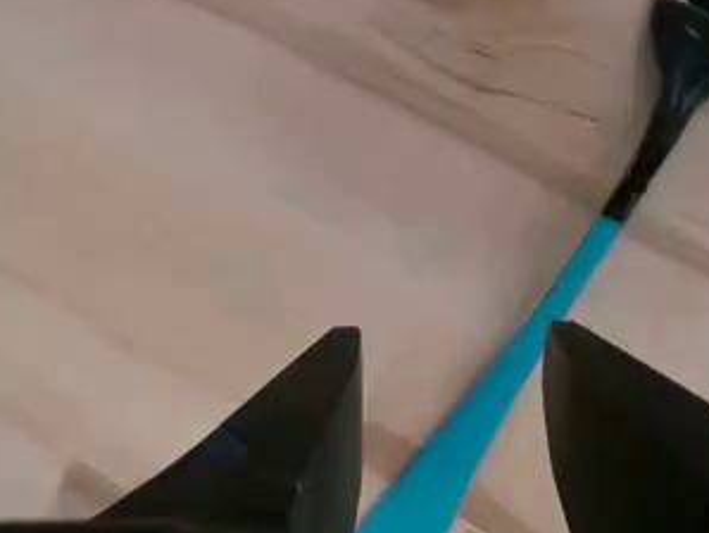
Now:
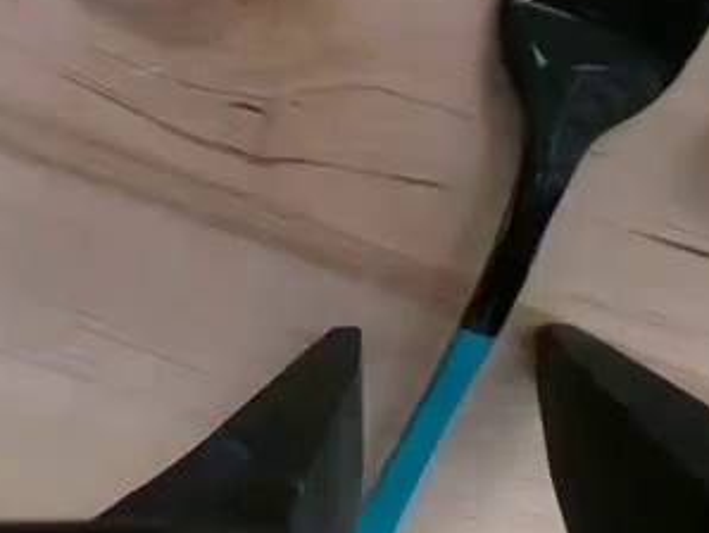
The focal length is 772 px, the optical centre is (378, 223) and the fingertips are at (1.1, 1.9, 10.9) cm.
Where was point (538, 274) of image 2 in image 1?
[655, 191]
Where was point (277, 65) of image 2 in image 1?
[503, 28]
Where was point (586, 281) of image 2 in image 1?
[689, 202]
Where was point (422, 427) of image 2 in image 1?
[559, 287]
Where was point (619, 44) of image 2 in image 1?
out of view
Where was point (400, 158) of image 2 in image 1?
[573, 98]
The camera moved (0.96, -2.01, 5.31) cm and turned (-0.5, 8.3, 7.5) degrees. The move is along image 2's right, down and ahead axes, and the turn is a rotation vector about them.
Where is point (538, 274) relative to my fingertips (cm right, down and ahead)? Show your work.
Same point in image 1: (655, 191)
Lens distortion: small
Without the rotation = (655, 191) rotated by (0.5, -8.3, -7.5) degrees = (528, 158)
Disparity in y = 158 - 274 = -116 px
Pixels from centre = 158 - 223 = -65 px
Depth = (focal length * move down - pixels from centre * move ahead) / disparity = (772 * (-2.01) - (-65) * 5.31) / (-116) = (-1551.72 - (-345.15)) / (-116) = -1206.57 / (-116) = 10.4 cm
Right of the camera = (x - centre x) * depth / focal length = (538 - 378) * 10.4 / 772 = 2.2 cm
Down from the camera = (y - centre y) * depth / focal length = (274 - 223) * 10.4 / 772 = 0.7 cm
From the fingertips = (right, down, depth) - fingertips = (2.2, 0.7, 10.4) - (1.1, 1.9, 10.9) = (1.1, -1.2, -0.5) cm
Between the fingers? maybe
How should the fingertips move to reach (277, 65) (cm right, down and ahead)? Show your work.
Same point in image 1: (503, 28)
Lens distortion: small
Without the rotation = (503, 28) rotated by (0.5, -8.3, -7.5) degrees = (364, 16)
Disparity in x = 364 - 277 = 87 px
Pixels from centre = 364 - 378 = -14 px
Depth = (focal length * move right - pixels from centre * move ahead) / disparity = (772 * 0.96 - (-14) * 5.31) / 87 = (741.12 - (-74.34)) / 87 = 815.46 / 87 = 9.4 cm
Right of the camera = (x - centre x) * depth / focal length = (277 - 378) * 9.4 / 772 = -1.2 cm
Down from the camera = (y - centre y) * depth / focal length = (65 - 223) * 9.4 / 772 = -1.9 cm
From the fingertips = (right, down, depth) - fingertips = (-1.2, -1.9, 9.4) - (1.1, 1.9, 10.9) = (-2.3, -3.8, -1.5) cm
Between the fingers? no
